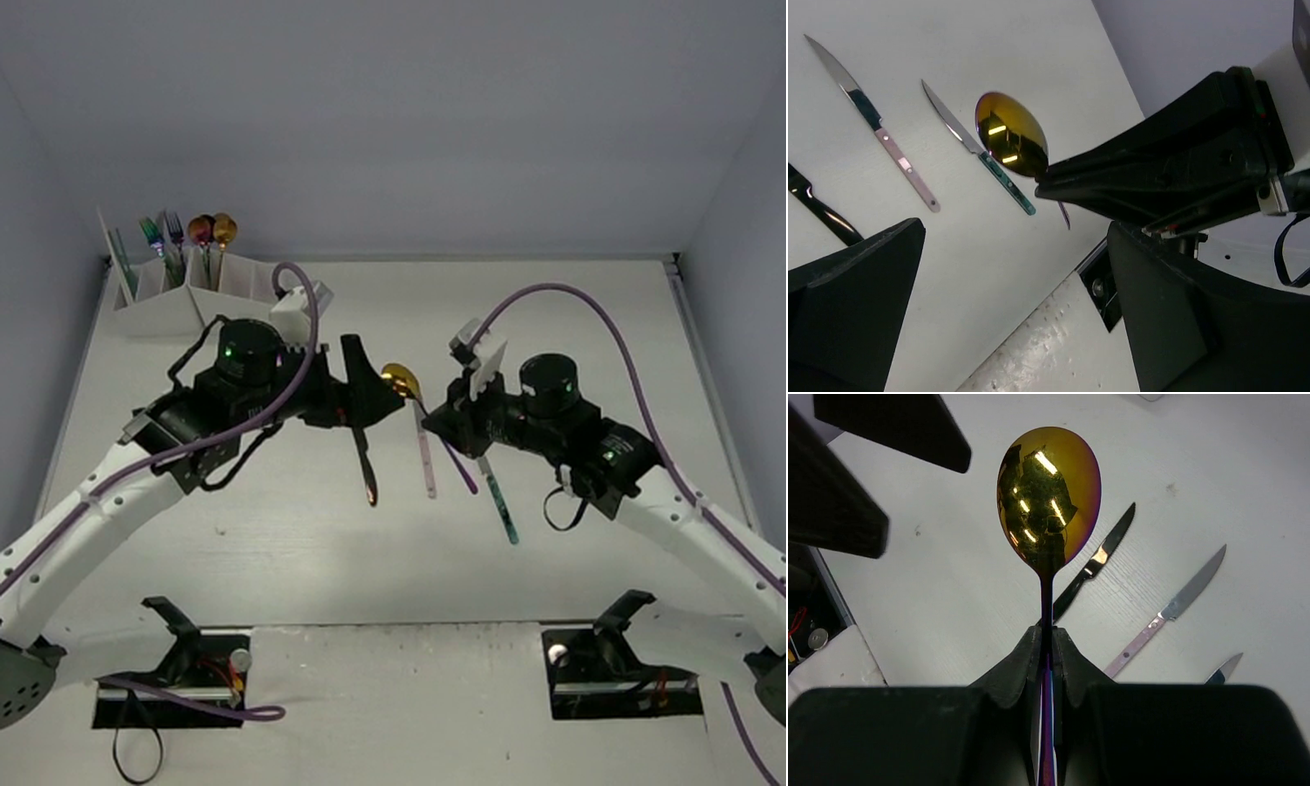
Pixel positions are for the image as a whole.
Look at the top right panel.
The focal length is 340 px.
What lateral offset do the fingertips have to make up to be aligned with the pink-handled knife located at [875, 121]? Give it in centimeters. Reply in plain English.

Lining my fingers up with the pink-handled knife located at [875, 121] takes a sideways move of 16.9 cm to the left.

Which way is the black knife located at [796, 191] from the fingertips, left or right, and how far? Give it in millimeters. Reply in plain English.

Relative to the jaws, the side-to-side position of the black knife located at [796, 191] is 222 mm to the left.

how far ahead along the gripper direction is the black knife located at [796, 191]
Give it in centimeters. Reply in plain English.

The approach-axis offset between the TCP and the black knife located at [796, 191] is 12.3 cm.

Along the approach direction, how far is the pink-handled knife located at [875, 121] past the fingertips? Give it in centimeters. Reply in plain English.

The pink-handled knife located at [875, 121] lies ahead of the gripper tips, along the gripper axis, by 21.9 cm.

